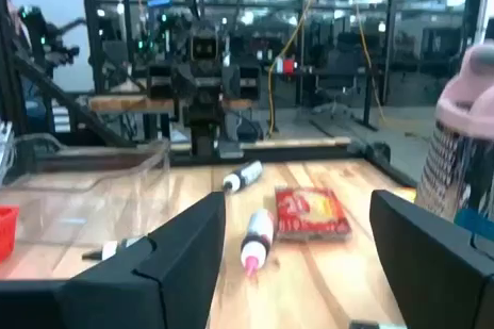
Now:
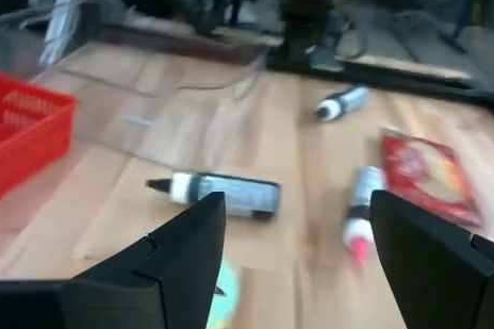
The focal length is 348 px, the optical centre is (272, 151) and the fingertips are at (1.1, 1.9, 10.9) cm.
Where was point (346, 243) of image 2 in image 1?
[242, 263]
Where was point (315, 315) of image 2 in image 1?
[220, 318]
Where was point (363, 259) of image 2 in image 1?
[255, 269]
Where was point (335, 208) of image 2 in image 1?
[238, 246]
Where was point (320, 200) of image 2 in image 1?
[226, 243]
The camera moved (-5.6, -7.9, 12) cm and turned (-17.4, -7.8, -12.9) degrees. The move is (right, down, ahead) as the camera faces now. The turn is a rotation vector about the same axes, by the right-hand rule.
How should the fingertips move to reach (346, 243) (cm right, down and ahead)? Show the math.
Same point in image 1: (242, 263)
Lens distortion: small
Corrected for the turn = (242, 263) rotated by (17.4, 7.8, 12.9) degrees = (278, 150)
Disparity in y = 150 - 243 = -93 px
Pixels from centre = 150 - 151 = -1 px
Depth = (focal length * move down - pixels from centre * move ahead) / disparity = (348 * (-7.9) - (-1) * 12) / (-93) = (-2749.2 - (-12)) / (-93) = -2737.2 / (-93) = 29.4 cm
Right of the camera = (x - centre x) * depth / focal length = (346 - 272) * 29.4 / 348 = 6.3 cm
Down from the camera = (y - centre y) * depth / focal length = (243 - 151) * 29.4 / 348 = 7.8 cm
From the fingertips = (right, down, depth) - fingertips = (6.3, 7.8, 29.4) - (1.1, 1.9, 10.9) = (5.2, 5.9, 18.5) cm
Between the fingers? no
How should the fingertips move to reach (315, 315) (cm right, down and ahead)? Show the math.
Same point in image 1: (220, 318)
Lens distortion: small
Corrected for the turn = (220, 318) rotated by (17.4, 7.8, 12.9) degrees = (249, 192)
Disparity in y = 192 - 315 = -123 px
Pixels from centre = 192 - 151 = 41 px
Depth = (focal length * move down - pixels from centre * move ahead) / disparity = (348 * (-7.9) - 41 * 12) / (-123) = (-2749.2 - 492) / (-123) = -3241.2 / (-123) = 26.4 cm
Right of the camera = (x - centre x) * depth / focal length = (315 - 272) * 26.4 / 348 = 3.3 cm
Down from the camera = (y - centre y) * depth / focal length = (315 - 151) * 26.4 / 348 = 12.4 cm
From the fingertips = (right, down, depth) - fingertips = (3.3, 12.4, 26.4) - (1.1, 1.9, 10.9) = (2.2, 10.5, 15.5) cm
Between the fingers? no
